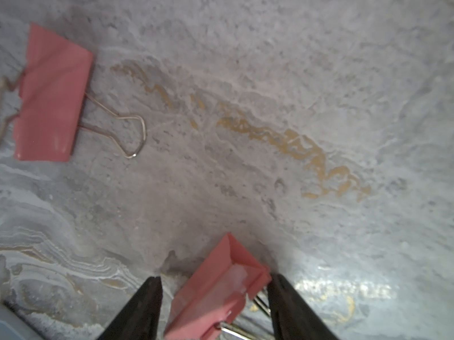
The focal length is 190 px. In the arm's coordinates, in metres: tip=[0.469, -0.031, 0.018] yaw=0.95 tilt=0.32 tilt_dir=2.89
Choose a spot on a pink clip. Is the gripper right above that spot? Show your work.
Pink clip: at (212, 294)
Where the gripper would land: (215, 281)
Offset right in the picture: about 0.001 m
Offset up in the picture: about 0.004 m
Picture right, in the arm's axes = (cos(yaw), sin(yaw)) = (cos(0.95), sin(0.95)) = (0.582, 0.813)
Picture up, in the arm's axes = (-sin(yaw), cos(yaw)) = (-0.813, 0.582)
Move = offset right * picture right + offset up * picture up = 0.001 * (0.582, 0.813) + 0.004 * (-0.813, 0.582) = (-0.003, 0.003) m
New position = tip + move = (0.469, -0.031) + (-0.003, 0.003) = (0.466, -0.028) m
Distance to move = sqrt((-0.003)^2 + 0.003^2) = 0.004 m
Lined up (within 0.02 m)? 0.004 < 0.02, so yes
